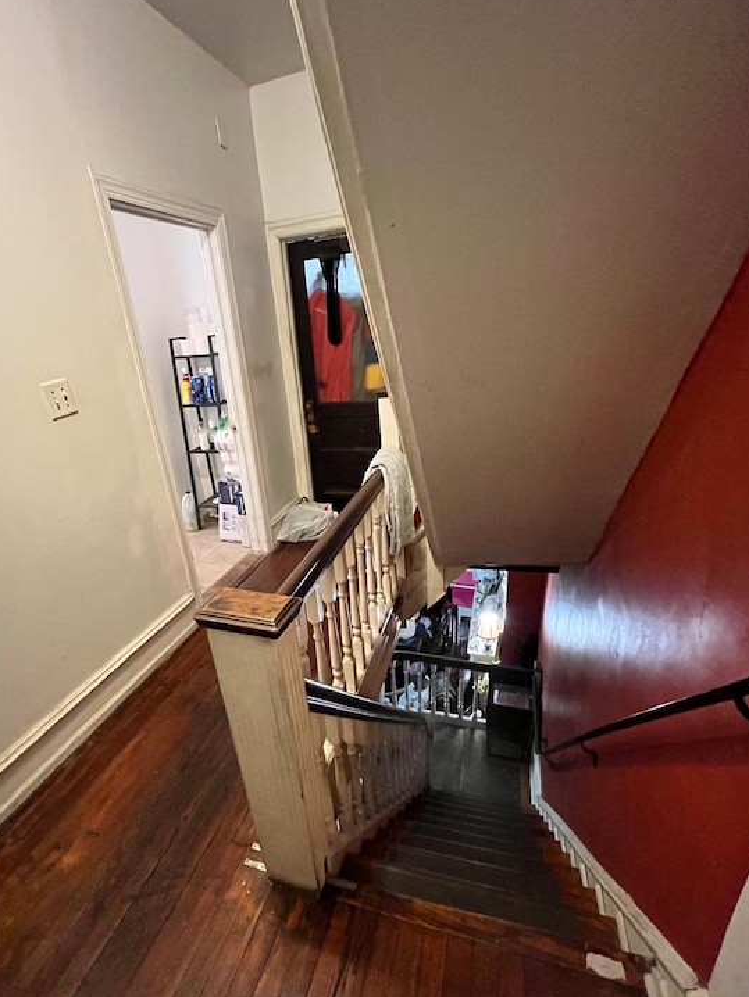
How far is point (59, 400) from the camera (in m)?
1.727
